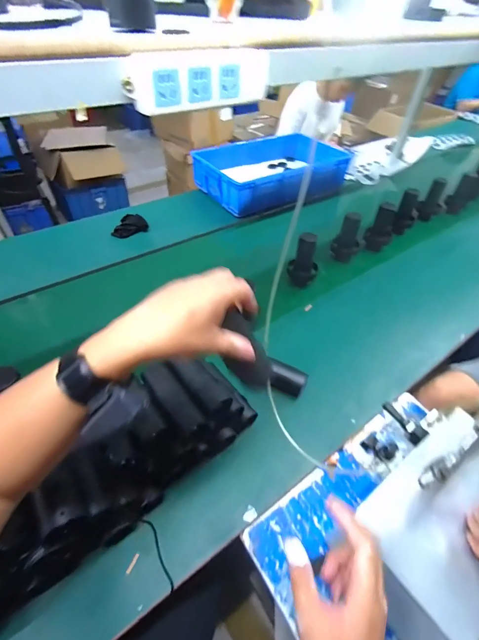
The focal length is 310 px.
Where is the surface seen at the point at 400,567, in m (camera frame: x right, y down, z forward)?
(0.208, 0.320, 0.403)

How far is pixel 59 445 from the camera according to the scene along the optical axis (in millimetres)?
316

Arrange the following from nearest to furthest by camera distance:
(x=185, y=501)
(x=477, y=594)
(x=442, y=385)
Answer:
(x=477, y=594) → (x=185, y=501) → (x=442, y=385)

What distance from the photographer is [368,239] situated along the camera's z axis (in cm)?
117.5

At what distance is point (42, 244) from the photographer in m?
1.100

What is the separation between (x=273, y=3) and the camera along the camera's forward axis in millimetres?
737

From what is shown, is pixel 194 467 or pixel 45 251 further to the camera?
pixel 45 251

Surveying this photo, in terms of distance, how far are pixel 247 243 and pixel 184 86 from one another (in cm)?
85.4

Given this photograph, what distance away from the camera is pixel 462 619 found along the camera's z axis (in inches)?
14.66

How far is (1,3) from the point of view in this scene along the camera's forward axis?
457 mm

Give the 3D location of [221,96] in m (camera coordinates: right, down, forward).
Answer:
(-0.022, -0.281, 0.391)

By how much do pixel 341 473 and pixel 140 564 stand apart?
16.04 inches

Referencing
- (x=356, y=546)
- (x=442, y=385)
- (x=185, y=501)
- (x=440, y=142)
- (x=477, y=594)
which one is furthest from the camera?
(x=440, y=142)

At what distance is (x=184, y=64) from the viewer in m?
0.343

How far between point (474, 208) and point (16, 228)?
8.913 feet

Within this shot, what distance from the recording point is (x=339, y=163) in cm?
139.8

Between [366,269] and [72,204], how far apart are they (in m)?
2.284

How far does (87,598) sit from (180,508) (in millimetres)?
184

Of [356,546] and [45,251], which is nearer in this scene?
[356,546]

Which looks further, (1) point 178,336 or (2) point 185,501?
(2) point 185,501

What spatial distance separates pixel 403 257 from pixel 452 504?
934 millimetres

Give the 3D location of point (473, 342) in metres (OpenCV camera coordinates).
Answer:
(1.115, 0.109, 1.482)

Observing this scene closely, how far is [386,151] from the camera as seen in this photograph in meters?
1.908
